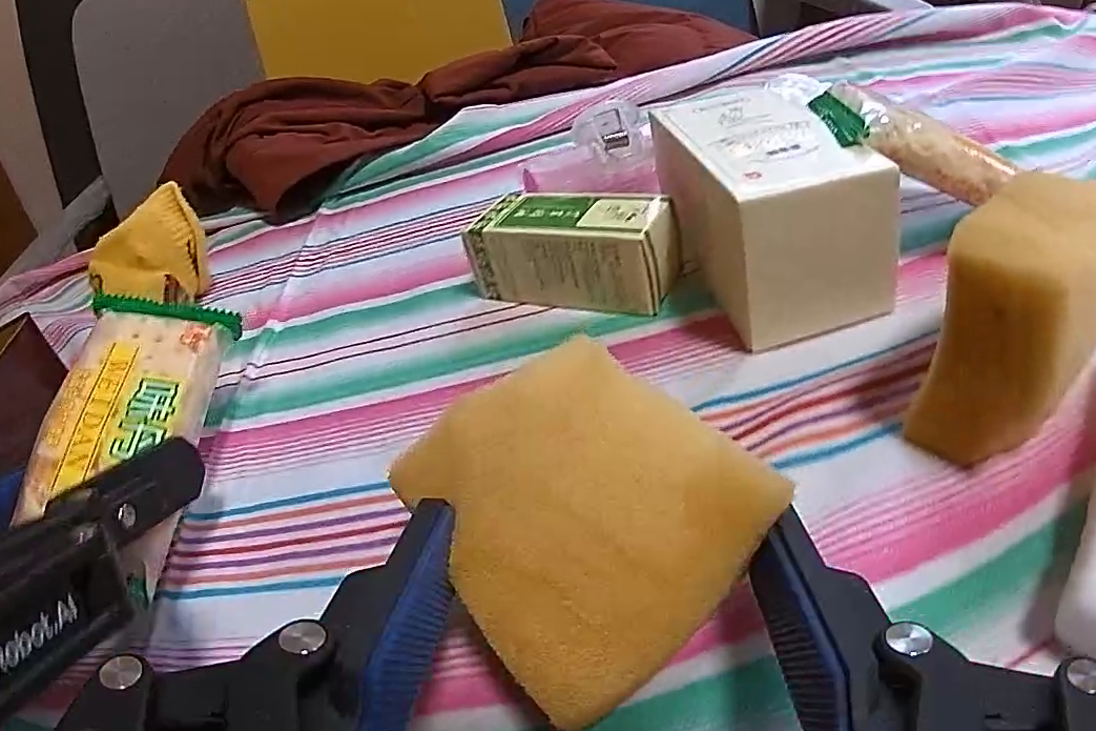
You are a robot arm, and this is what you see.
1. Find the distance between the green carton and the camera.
approximately 21.0 cm
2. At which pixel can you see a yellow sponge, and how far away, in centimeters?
[596, 529], 10.8 cm
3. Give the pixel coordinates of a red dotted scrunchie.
I don't see the red dotted scrunchie anywhere in the frame.
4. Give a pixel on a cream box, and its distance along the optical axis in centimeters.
[773, 225], 16.6 cm
